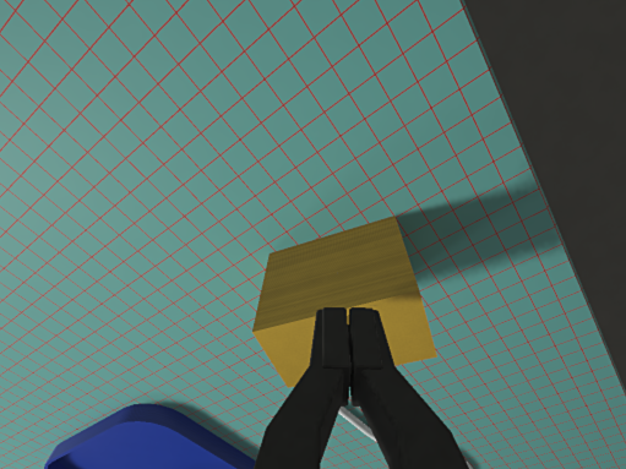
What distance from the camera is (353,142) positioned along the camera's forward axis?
0.194 m

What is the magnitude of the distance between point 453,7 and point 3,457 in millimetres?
551

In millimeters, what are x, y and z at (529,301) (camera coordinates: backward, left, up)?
(-245, -142, -45)

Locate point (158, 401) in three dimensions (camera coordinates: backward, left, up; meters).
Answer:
(-0.313, 0.136, -0.146)

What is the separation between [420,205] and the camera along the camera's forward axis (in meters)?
0.211

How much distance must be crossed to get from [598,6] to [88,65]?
1042mm

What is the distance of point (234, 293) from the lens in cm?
24.8

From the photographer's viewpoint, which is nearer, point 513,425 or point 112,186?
point 112,186

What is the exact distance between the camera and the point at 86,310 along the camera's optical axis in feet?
0.850

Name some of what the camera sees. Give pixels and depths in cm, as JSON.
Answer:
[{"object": "block", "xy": [341, 281], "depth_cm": 18.1}, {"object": "tray", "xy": [150, 461], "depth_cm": 36.1}]

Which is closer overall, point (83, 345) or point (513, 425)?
point (83, 345)

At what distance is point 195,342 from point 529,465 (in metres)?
0.341

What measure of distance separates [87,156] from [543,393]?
36.3cm

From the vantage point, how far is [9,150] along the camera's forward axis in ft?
0.656

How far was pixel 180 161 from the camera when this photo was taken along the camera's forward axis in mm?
201

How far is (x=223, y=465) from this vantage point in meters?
0.362

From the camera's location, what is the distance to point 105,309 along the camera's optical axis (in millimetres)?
258

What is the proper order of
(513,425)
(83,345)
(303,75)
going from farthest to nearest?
1. (513,425)
2. (83,345)
3. (303,75)
